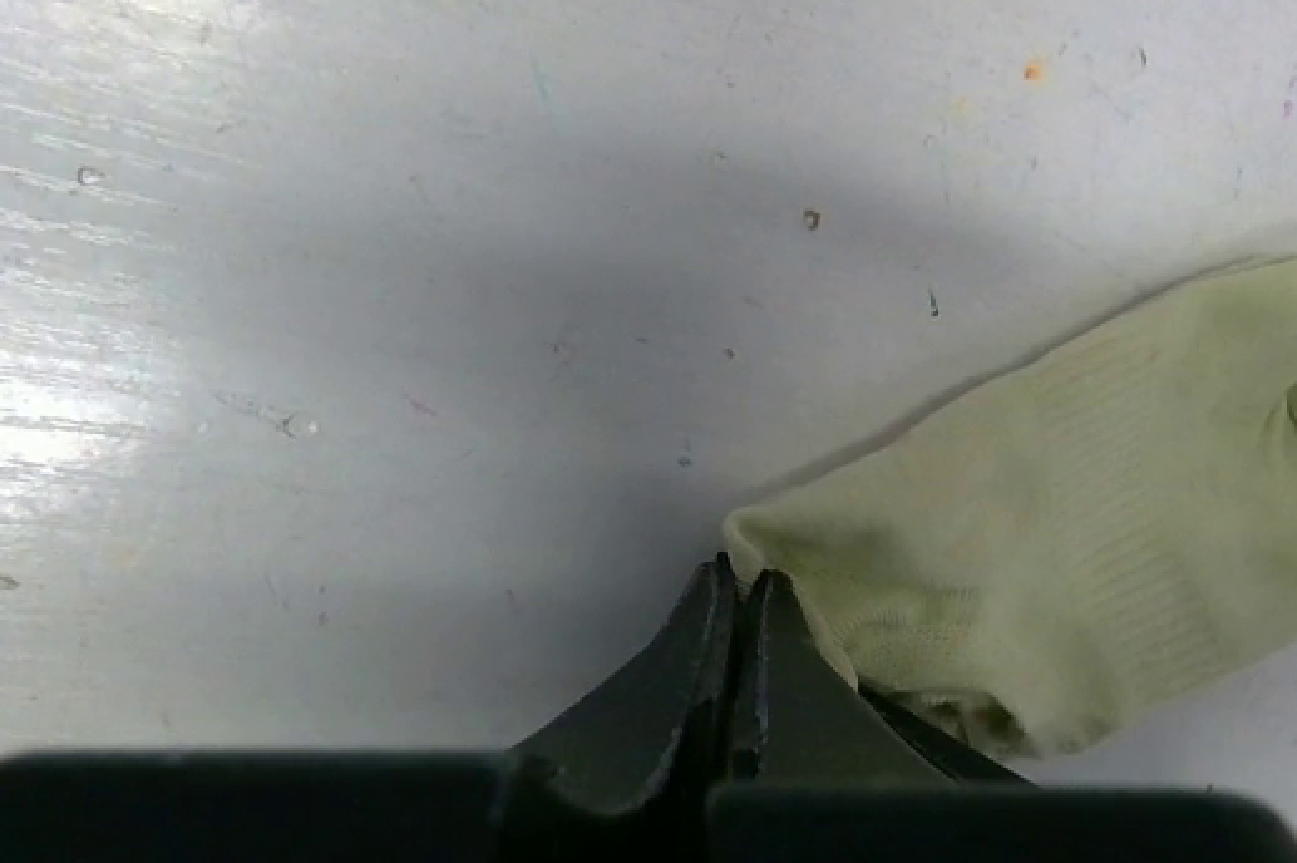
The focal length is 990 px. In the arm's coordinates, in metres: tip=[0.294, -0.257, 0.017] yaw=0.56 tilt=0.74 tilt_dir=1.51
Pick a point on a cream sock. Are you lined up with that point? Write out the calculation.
Cream sock: pixel (1152, 505)
Where the gripper would land if it went straight down: (729, 571)
Offset right in the picture ≈ 0.082 m
Offset up in the picture ≈ 0.001 m
Picture right, in the arm's axes = (cos(yaw), sin(yaw)) = (cos(0.56), sin(0.56)) = (0.847, 0.531)
Picture up, in the arm's axes = (-sin(yaw), cos(yaw)) = (-0.531, 0.847)
Move = offset right × picture right + offset up × picture up = 0.082 × (0.847, 0.531) + 0.001 × (-0.531, 0.847) = (0.069, 0.044) m
Goal = tip + move = (0.294, -0.257) + (0.069, 0.044) = (0.363, -0.213) m
Length of the move = √(0.069² + 0.044²) = 0.082 m
Lined up (within 0.02 m)? 0.082 ≥ 0.02, so no
